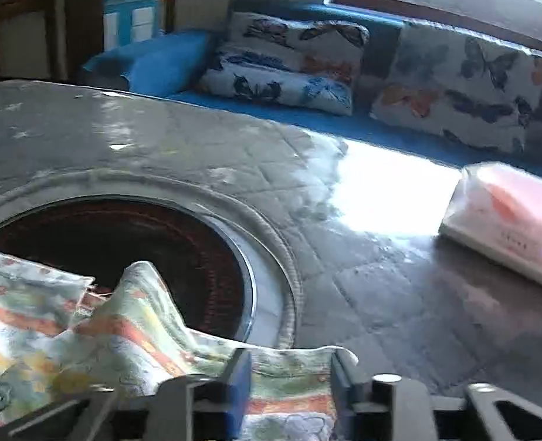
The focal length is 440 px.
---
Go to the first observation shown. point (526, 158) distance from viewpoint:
57.0 inches
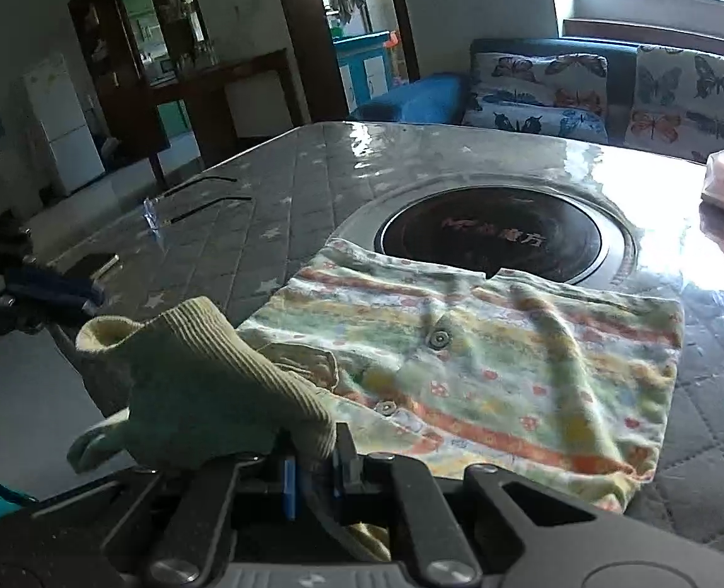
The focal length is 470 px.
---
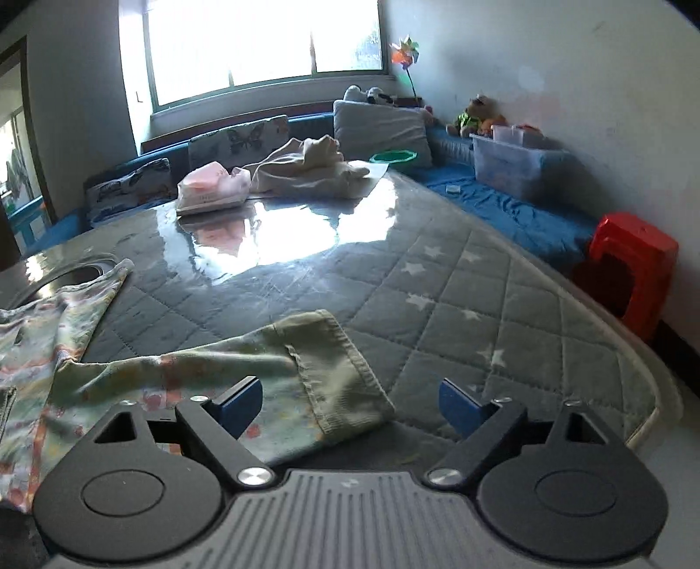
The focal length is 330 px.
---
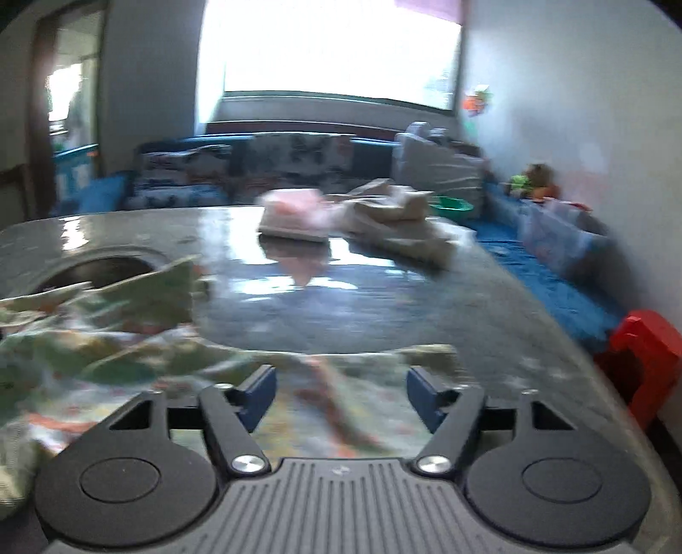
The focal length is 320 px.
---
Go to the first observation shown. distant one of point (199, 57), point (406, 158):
point (199, 57)
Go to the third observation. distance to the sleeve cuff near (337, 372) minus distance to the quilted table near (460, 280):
-3.2 inches
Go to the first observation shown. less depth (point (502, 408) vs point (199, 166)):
point (502, 408)
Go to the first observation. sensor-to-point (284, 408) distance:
7.6 inches
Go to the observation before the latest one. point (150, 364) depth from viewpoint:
7.6 inches
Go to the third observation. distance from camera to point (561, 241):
36.7 inches
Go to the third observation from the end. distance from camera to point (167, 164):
154.3 inches
